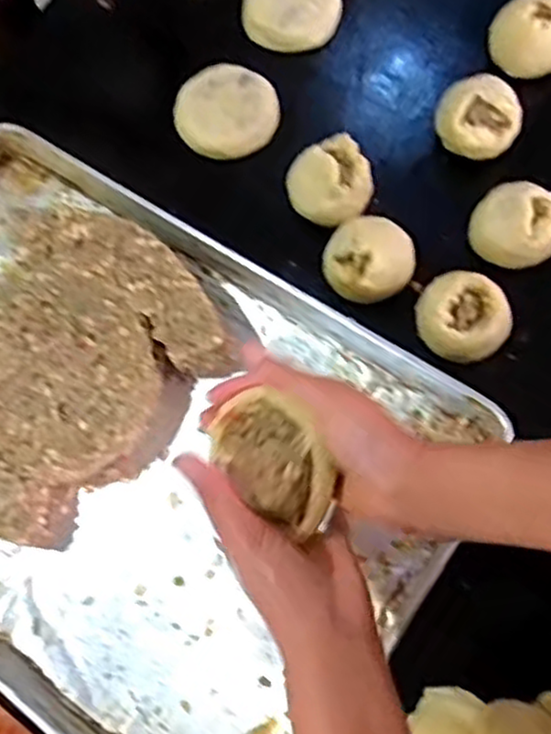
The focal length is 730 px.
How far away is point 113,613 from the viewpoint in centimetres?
61.8

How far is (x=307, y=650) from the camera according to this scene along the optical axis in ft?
1.249

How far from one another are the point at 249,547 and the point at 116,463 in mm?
298

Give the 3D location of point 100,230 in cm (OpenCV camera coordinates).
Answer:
(-16.4, -12.8, 67.8)

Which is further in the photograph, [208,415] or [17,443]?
[17,443]

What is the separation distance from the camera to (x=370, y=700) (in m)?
0.371

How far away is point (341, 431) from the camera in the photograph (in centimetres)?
42.7

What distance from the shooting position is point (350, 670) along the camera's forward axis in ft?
1.239

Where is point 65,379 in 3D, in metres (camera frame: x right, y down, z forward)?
(-0.183, 0.011, 0.634)

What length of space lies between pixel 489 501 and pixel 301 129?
54.9 centimetres

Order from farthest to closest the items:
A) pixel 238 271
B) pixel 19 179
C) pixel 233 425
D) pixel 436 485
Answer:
1. pixel 19 179
2. pixel 238 271
3. pixel 233 425
4. pixel 436 485

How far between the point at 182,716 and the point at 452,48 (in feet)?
2.324

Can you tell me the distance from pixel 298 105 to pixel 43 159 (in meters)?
0.285

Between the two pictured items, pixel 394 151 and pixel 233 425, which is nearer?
pixel 233 425

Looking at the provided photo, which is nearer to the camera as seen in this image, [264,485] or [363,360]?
[264,485]

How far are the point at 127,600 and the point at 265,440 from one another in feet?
0.862

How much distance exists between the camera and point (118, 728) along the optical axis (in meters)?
0.580

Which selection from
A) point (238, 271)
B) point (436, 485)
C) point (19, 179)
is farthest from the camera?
point (19, 179)

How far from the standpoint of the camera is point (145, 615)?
0.616 metres

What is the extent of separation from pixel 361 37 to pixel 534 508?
61.0cm

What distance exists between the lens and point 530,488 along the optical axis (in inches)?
15.34

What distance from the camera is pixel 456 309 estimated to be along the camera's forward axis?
62.7 cm

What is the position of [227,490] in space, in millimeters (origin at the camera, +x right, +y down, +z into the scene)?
(-27, 69, 412)
